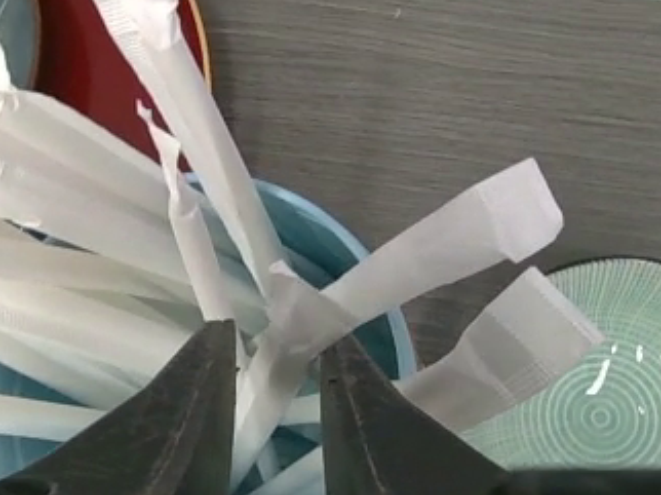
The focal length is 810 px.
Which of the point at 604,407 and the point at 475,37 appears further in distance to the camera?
the point at 475,37

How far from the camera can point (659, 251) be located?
1.065 ft

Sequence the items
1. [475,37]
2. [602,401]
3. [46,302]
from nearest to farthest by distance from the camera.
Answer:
1. [46,302]
2. [602,401]
3. [475,37]

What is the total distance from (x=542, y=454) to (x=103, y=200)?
20.0cm

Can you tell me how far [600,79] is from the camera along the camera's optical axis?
1.129 ft

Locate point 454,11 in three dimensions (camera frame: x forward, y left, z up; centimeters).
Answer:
(35.9, -5.4, 10.4)

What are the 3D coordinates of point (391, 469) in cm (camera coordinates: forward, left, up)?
(8.3, -0.6, -2.3)

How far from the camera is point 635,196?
0.331 m

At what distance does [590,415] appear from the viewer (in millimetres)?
297

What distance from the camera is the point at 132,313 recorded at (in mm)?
183

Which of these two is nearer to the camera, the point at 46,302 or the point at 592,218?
the point at 46,302

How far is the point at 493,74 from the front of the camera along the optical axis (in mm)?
351

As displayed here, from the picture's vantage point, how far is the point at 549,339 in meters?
0.126

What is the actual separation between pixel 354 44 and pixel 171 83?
0.744 ft

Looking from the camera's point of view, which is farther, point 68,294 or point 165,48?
point 68,294

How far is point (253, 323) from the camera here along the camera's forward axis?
17.6 centimetres

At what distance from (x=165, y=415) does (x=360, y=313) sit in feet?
0.221

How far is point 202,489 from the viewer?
0.090 metres

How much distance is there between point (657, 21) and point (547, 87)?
5.4 cm

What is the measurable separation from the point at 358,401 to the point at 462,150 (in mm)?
253

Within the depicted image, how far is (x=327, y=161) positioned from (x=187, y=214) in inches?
7.70

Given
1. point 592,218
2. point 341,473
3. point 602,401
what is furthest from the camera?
point 592,218

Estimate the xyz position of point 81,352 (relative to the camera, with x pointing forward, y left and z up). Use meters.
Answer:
(0.179, 0.057, -0.024)
